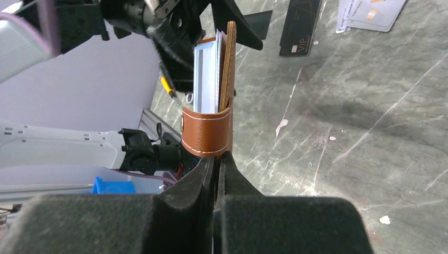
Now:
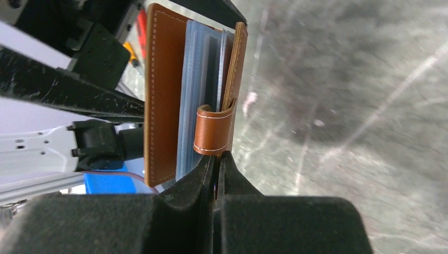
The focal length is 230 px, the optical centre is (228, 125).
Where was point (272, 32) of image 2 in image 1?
[304, 83]
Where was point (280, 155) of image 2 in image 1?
[303, 161]
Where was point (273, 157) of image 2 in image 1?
[297, 163]
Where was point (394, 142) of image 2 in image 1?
[378, 147]
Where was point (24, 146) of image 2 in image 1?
[88, 139]
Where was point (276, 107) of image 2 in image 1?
[302, 129]
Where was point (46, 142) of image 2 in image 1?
[104, 138]
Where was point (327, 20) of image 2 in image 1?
[340, 79]
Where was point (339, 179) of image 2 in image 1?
[345, 173]
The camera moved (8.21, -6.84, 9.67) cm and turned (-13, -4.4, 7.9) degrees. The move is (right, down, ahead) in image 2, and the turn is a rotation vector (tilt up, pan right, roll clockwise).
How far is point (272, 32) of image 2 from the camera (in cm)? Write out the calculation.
Same point in image 1: (304, 83)
Lens distortion: small
With the camera's turn undone = (304, 83) rotated by (13, 4.4, -7.9) degrees = (320, 11)
Disparity in x = 320 - 272 = 48 px
Pixels from centre = 320 - 228 = 92 px
Depth = (focal length * move right - pixels from centre * move ahead) / disparity = (230 * 8.21 - 92 * 9.67) / 48 = (1888.3 - 889.64) / 48 = 998.66 / 48 = 20.8 cm
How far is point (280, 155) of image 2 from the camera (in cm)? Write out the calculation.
Same point in image 1: (303, 161)
Lens distortion: small
With the camera's turn undone = (303, 161) rotated by (13, 4.4, -7.9) degrees = (323, 97)
Disparity in y = 97 - 155 = -58 px
Pixels from centre = 97 - 125 = -28 px
Depth = (focal length * move down - pixels from centre * move ahead) / disparity = (230 * (-6.84) - (-28) * 9.67) / (-58) = (-1573.2 - (-270.76)) / (-58) = -1302.44 / (-58) = 22.5 cm
